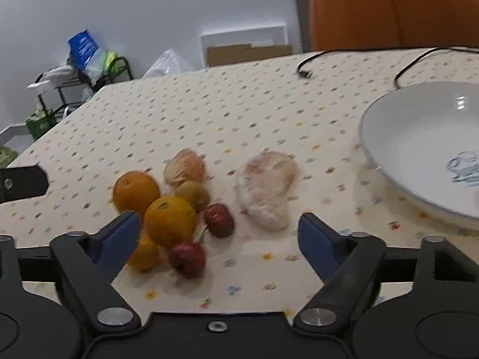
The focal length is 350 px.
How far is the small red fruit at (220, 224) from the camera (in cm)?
24.3
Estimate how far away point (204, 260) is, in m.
0.21
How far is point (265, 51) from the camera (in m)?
1.68
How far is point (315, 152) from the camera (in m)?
0.31
